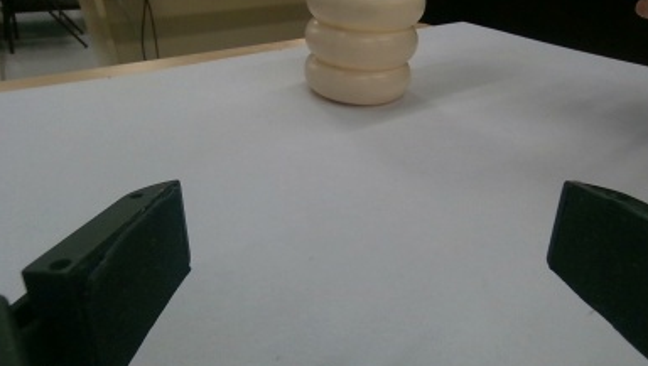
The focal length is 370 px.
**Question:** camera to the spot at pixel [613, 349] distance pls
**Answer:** I'd estimate 0.149 m.

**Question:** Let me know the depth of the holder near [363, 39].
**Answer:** Maybe 0.299 m.

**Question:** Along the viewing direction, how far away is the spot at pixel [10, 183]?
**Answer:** It's 0.220 m away.

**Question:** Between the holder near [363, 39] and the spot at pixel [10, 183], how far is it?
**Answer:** I get 0.261 m.

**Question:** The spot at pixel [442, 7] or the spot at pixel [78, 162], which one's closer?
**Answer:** The spot at pixel [78, 162], I think.

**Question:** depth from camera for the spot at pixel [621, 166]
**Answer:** It's roughly 0.271 m from the lens.

